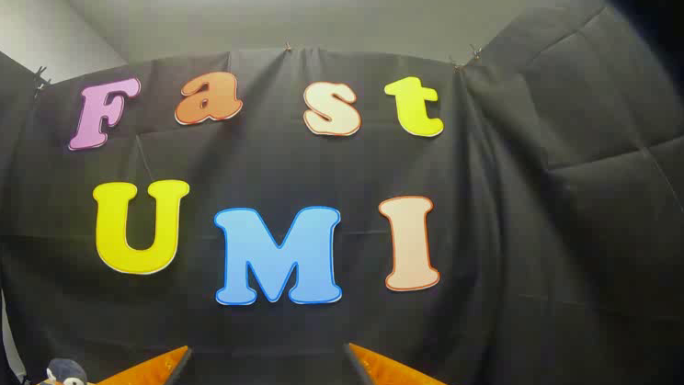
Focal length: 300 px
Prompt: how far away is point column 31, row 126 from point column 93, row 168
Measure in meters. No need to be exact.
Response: Estimated: 0.56 m.

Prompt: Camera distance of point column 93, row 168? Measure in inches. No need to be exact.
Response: Roughly 31 in.

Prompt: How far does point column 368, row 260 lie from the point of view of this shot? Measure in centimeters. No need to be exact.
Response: Maybe 82 cm.

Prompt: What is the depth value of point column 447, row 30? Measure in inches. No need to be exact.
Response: 73 in from the camera.

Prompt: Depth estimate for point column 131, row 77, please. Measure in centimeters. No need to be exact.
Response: Around 92 cm.

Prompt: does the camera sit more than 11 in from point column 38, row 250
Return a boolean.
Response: True

